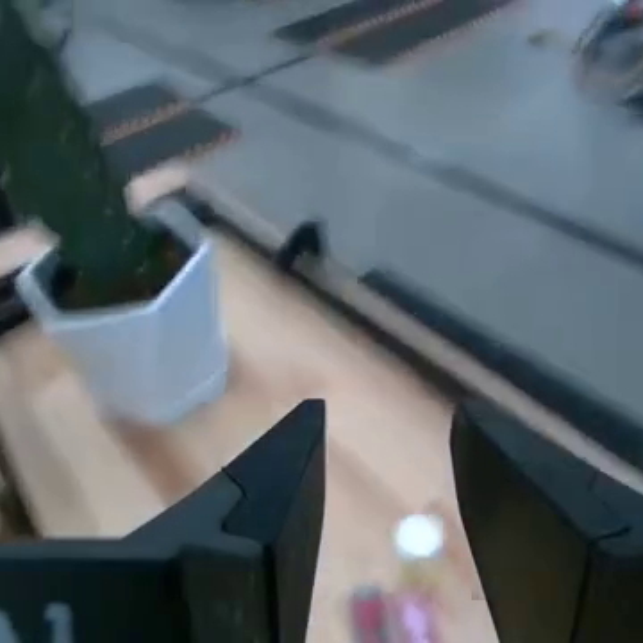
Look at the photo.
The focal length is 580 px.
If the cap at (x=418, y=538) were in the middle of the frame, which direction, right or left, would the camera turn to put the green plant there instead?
Left.
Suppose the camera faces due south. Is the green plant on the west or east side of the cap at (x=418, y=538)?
East.
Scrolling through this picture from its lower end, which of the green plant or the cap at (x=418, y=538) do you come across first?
The cap.
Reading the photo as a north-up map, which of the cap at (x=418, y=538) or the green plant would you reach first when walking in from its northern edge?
The green plant.
